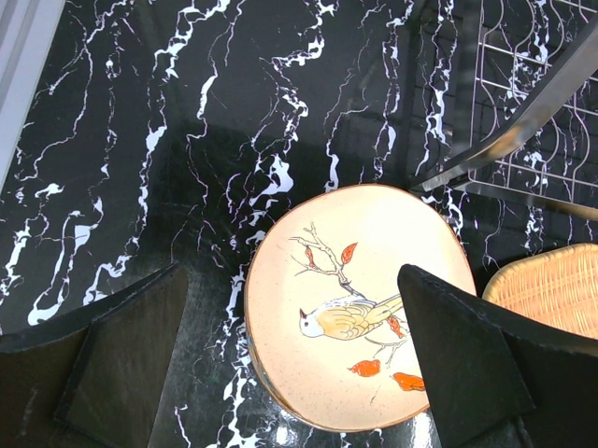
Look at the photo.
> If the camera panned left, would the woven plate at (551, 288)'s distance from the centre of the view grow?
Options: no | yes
yes
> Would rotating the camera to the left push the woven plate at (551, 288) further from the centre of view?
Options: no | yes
yes
